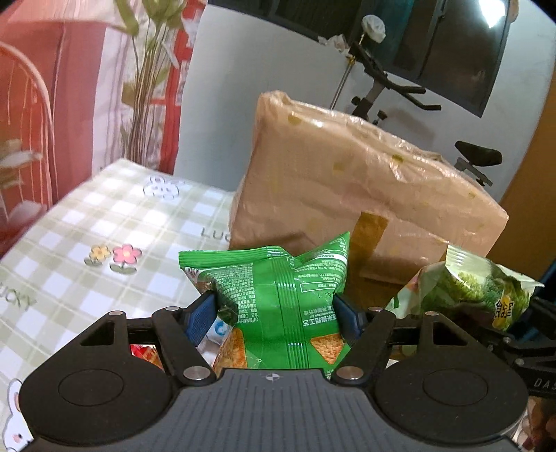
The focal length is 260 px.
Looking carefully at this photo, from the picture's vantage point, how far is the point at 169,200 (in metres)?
0.424

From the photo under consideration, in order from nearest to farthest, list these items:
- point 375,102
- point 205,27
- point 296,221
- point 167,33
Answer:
point 296,221, point 167,33, point 205,27, point 375,102

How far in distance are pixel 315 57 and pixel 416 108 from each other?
641 millimetres

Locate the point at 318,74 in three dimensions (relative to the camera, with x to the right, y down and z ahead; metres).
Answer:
(0.254, -0.946, 1.309)

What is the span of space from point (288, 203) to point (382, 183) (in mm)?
79

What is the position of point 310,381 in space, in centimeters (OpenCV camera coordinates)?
(0.9, 3.6, 5.7)

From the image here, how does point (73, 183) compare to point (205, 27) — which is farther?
point (205, 27)

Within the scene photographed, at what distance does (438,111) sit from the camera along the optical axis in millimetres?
1094

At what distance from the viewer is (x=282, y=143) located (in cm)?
18.6

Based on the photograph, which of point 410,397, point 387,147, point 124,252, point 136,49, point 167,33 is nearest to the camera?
point 410,397

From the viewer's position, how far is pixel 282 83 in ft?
3.966

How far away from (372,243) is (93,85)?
51.7cm

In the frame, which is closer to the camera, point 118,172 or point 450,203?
point 450,203

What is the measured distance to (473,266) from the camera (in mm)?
135

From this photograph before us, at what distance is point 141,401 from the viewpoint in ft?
0.146

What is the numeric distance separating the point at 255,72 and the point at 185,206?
0.979m

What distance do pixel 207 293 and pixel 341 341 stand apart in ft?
0.241

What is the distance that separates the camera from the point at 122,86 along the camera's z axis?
1.352 feet

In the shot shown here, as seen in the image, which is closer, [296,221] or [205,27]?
[296,221]

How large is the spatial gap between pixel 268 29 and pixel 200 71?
40.6 centimetres

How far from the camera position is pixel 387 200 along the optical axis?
0.661 ft

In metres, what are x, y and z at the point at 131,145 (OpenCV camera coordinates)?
(-0.359, -0.223, 0.548)

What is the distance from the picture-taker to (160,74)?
1.705ft
